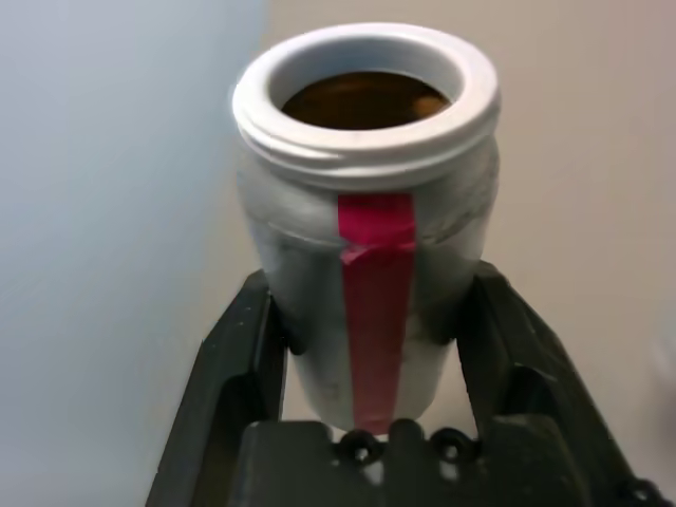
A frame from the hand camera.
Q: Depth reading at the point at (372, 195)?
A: 69 mm, roughly.
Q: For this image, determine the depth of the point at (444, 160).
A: The point at (444, 160) sits about 66 mm away.
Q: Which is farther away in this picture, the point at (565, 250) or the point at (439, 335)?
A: The point at (565, 250) is further away.
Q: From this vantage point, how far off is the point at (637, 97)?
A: Close to 185 mm.
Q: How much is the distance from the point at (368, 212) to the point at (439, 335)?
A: Around 44 mm, point to point.
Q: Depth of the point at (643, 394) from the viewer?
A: Its depth is about 155 mm.
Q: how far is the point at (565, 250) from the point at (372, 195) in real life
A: 164 mm or so.
